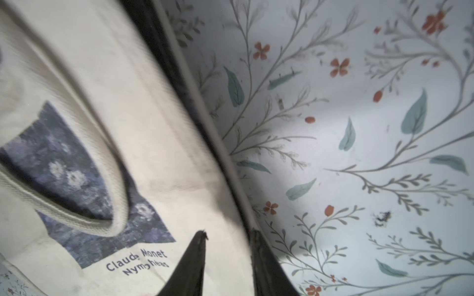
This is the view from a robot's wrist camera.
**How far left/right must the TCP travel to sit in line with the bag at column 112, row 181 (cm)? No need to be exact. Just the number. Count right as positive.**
-9

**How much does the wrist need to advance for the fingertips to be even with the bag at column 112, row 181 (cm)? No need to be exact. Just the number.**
4

